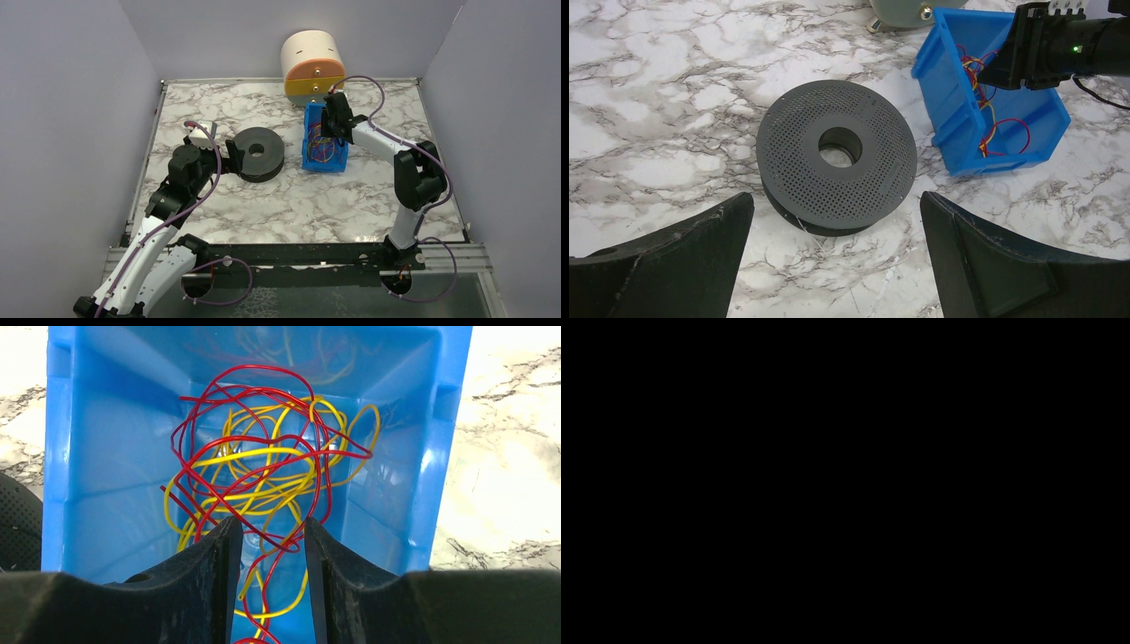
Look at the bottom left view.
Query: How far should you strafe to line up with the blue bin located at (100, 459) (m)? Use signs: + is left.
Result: 0.074
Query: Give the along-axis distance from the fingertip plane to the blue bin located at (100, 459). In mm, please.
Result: 8
